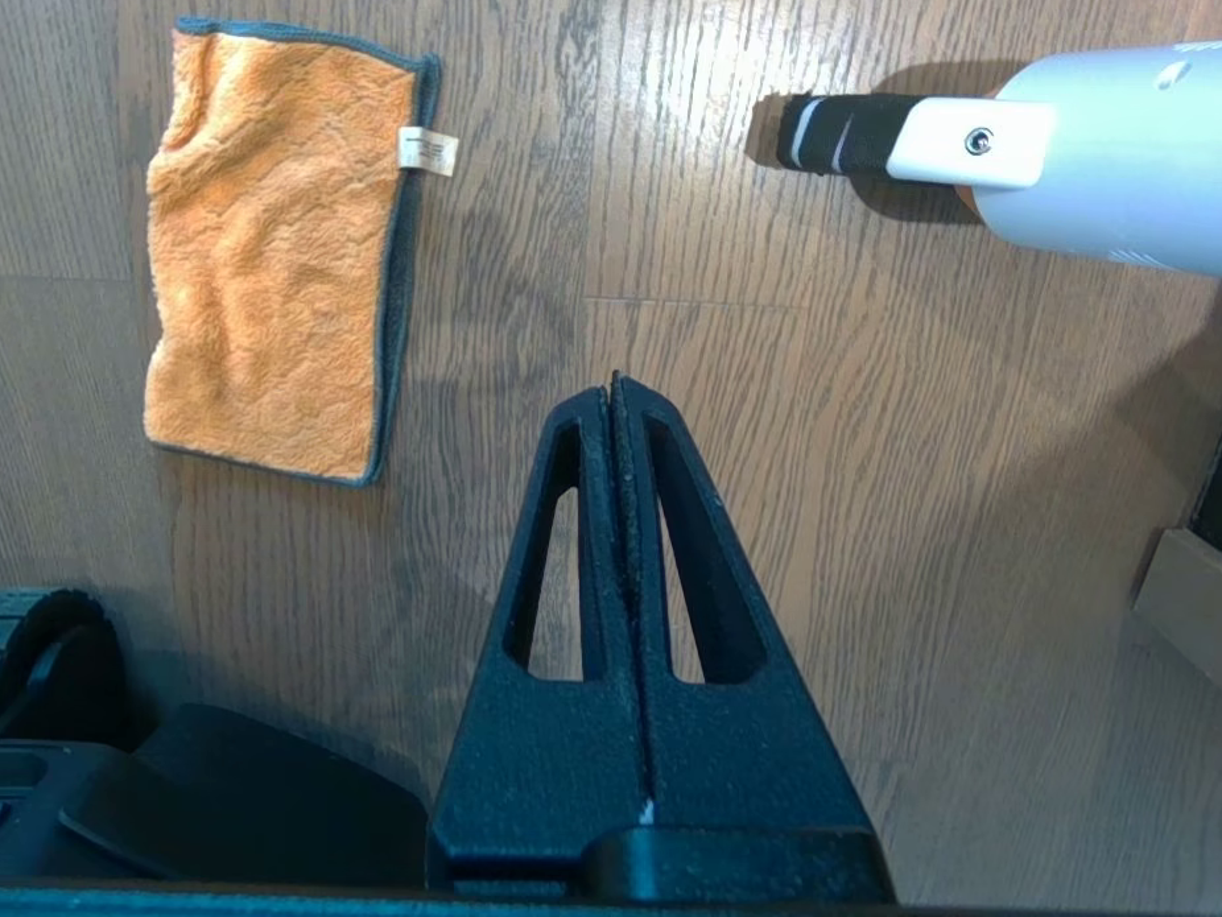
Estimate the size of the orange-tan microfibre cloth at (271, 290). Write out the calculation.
True size ≈ 23.6 cm
Edges: (248, 462), (307, 29)
Size in pixels = sqrt((307 - 248)^2 + (462 - 29)^2) = 437 px
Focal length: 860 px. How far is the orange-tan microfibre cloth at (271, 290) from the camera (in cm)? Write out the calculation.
Depth = focal length * true size / size in pixels = 860 * 23.6 / 437 = 46.4 cm
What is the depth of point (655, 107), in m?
0.44
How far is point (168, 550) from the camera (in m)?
0.53
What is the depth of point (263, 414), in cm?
49.1
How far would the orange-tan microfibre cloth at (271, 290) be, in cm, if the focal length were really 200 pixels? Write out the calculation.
Depth = focal length * true size / size in pixels = 200 * 23.6 / 437 = 10.8 cm
